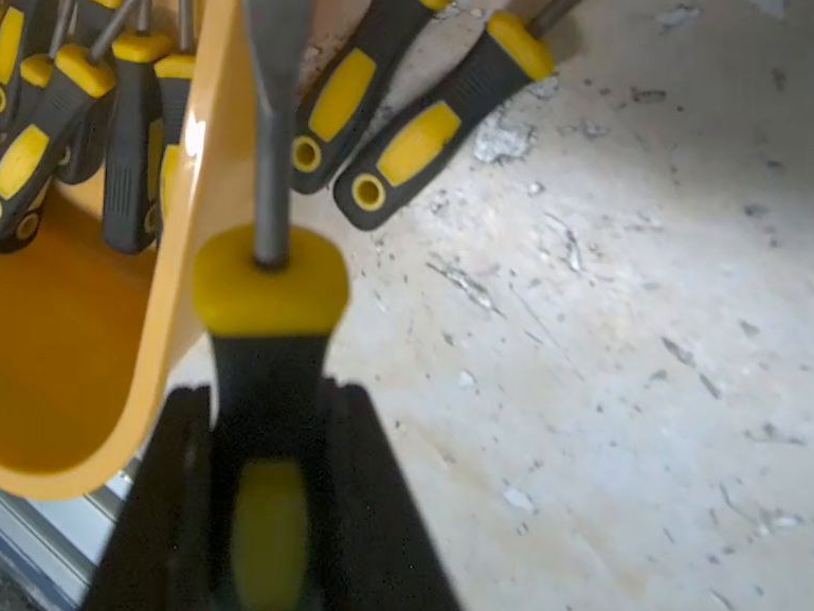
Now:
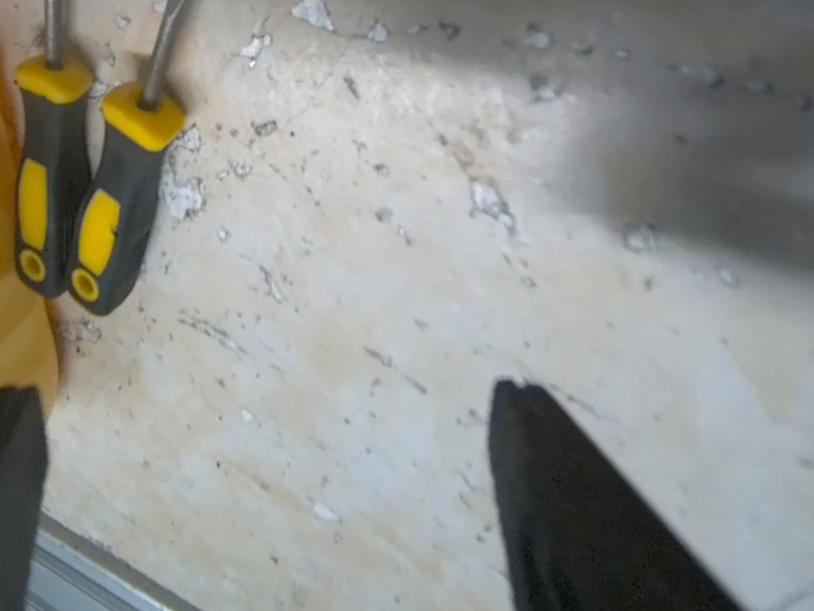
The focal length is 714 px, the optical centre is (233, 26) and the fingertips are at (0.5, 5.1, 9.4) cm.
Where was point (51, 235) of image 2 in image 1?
[345, 132]
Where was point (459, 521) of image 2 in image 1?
[696, 537]
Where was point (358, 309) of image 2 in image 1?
[674, 298]
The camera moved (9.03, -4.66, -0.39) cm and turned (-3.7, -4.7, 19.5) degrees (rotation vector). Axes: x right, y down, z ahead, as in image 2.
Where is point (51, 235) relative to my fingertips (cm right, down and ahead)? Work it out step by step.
Match in image 1: (345, 132)
Lens distortion: small
With the camera's turn undone = (345, 132) rotated by (3.7, 4.7, -19.5) degrees = (426, 34)
Disparity in x = 426 − 51 = 375 px
Pixels from centre = 426 − 233 = 193 px
Depth = (focal length × move right − pixels from centre × move ahead) ÷ disparity = (714 × 9.03 − 193 × (-0.39)) ÷ 375 = (6447.42 − (-75.27)) ÷ 375 = 6522.69 ÷ 375 = 17.4 cm
Right of the camera ≈ -4.5 cm
Down from the camera ≈ 4.8 cm
From the fingertips = (right, down, depth) − fingertips = (-4.5, 4.8, 17.4) − (0.5, 5.1, 9.4) = (-5.0, -0.3, 8.0) cm
Between the fingers? no
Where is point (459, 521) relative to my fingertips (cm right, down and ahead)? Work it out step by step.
Match in image 1: (696, 537)
Lens distortion: small
With the camera's turn undone = (696, 537) rotated by (3.7, 4.7, -19.5) degrees = (909, 307)
Disparity in x = 909 − 459 = 450 px
Pixels from centre = 909 − 233 = 676 px
Depth = (focal length × move right − pixels from centre × move ahead) ÷ disparity = (714 × 9.03 − 676 × (-0.39)) ÷ 450 = (6447.42 − (-263.64)) ÷ 450 = 6711.06 ÷ 450 = 14.9 cm
Right of the camera ≈ 4.7 cm
Down from the camera ≈ 9.7 cm
From the fingertips = (right, down, depth) − fingertips = (4.7, 9.7, 14.9) − (0.5, 5.1, 9.4) = (4.2, 4.6, 5.5) cm
Between the fingers? no
